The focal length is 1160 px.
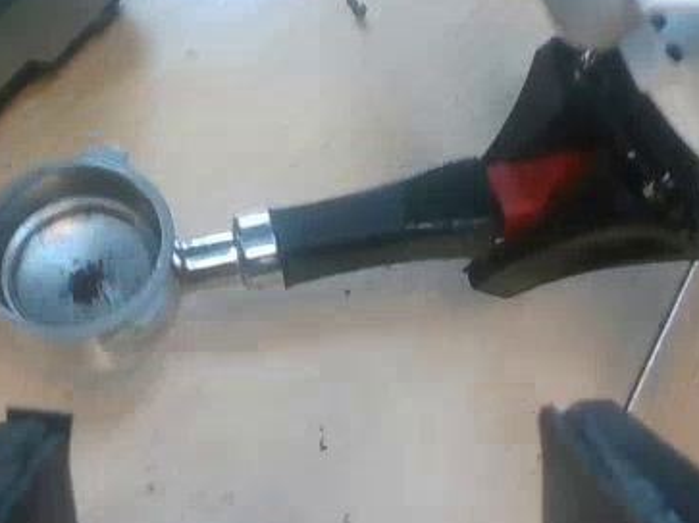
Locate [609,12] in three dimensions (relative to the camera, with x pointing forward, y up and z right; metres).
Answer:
(0.306, 0.064, 0.067)

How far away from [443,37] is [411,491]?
21.1 cm

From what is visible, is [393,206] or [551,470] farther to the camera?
[393,206]

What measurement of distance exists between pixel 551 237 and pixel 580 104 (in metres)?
0.042

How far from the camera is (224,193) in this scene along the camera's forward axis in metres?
0.441

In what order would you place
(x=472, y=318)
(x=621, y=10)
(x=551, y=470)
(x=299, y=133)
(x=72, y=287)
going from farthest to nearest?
(x=299, y=133), (x=472, y=318), (x=72, y=287), (x=621, y=10), (x=551, y=470)

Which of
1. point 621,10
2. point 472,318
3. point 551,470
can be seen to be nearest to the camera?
point 551,470

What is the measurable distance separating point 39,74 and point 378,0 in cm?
15.1

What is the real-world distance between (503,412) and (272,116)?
0.495 ft

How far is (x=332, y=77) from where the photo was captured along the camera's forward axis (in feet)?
1.583

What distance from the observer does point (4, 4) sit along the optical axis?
0.411 meters

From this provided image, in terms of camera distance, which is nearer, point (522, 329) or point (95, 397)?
point (95, 397)

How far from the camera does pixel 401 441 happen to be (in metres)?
0.394

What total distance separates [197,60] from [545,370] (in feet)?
0.619

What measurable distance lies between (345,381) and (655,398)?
0.356 feet

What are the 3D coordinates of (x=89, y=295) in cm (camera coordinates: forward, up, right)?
(37.1, -1.1, -8.3)

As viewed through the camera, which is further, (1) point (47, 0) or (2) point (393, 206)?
(1) point (47, 0)

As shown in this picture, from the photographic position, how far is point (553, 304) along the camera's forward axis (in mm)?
434

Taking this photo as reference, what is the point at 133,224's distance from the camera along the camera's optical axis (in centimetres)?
38.2

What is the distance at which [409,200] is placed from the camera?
14.98 inches

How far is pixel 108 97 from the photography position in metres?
0.459

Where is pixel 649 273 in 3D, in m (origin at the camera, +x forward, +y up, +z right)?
(0.448, -0.004, 0.112)

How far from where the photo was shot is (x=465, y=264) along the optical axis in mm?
438
